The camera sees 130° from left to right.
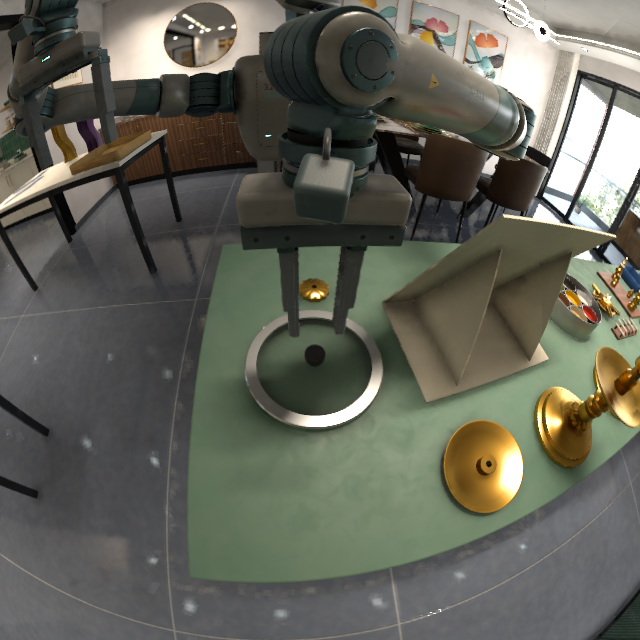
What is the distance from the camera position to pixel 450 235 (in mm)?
2097

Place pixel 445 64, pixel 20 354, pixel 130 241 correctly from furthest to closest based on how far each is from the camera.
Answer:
pixel 130 241 > pixel 20 354 > pixel 445 64

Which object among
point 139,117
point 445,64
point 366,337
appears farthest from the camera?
point 139,117

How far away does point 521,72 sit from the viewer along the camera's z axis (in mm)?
2111

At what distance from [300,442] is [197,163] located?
3.303 metres

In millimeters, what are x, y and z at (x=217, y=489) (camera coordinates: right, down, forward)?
(-120, 199, 276)

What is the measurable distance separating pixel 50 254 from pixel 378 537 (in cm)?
320.4

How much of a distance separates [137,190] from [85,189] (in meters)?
0.650

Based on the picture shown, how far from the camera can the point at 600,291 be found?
1.951 feet

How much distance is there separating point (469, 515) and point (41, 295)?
2.688 metres

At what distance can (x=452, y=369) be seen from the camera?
387 mm

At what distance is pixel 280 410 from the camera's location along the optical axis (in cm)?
33.4

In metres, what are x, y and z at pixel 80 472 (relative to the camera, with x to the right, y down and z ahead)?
(-1.046, 0.666, 0.789)

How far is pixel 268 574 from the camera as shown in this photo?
0.705 feet

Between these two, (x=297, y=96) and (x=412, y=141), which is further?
(x=412, y=141)

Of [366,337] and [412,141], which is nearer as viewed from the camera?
[366,337]

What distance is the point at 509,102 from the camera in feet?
0.598

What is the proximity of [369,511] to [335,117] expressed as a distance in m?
0.365

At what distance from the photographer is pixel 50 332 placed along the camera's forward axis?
4.074 feet

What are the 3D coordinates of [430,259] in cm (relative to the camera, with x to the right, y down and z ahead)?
(24.5, -13.4, 58.5)

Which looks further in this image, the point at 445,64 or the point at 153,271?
the point at 153,271

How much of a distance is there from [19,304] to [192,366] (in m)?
1.914

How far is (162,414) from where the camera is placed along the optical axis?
3.402 ft
